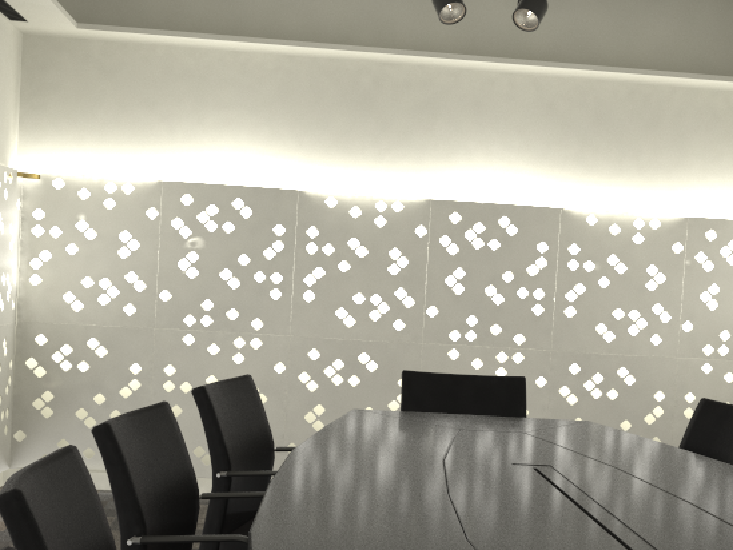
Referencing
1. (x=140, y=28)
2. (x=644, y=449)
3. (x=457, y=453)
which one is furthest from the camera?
(x=140, y=28)

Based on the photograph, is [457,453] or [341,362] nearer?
[457,453]

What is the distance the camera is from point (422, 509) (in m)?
2.10

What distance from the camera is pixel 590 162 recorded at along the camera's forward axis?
5.52 m

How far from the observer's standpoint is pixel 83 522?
1900mm

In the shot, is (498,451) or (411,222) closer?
(498,451)

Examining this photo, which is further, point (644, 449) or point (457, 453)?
point (644, 449)

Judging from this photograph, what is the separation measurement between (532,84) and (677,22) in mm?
751

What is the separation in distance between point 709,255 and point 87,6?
9.93 ft

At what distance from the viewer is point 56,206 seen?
207 inches

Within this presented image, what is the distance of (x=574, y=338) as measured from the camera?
5373mm

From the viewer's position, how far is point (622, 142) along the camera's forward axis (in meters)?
5.53

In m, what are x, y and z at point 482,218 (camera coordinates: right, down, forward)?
(0.52, -0.25, 5.34)

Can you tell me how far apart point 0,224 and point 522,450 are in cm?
282

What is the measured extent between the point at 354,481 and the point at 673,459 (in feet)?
3.11

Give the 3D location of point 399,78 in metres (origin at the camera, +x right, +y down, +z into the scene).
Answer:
(0.16, -0.90, 5.47)

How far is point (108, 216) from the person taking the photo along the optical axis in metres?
5.27

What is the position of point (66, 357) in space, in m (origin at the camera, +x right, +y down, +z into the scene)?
(-1.31, 0.36, 5.24)

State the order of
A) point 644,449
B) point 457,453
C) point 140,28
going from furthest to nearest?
point 140,28
point 644,449
point 457,453

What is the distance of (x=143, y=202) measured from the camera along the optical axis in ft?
17.3

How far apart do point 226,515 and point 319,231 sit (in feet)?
7.97

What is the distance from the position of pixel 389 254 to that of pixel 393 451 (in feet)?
9.07

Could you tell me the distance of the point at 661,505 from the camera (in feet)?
7.44
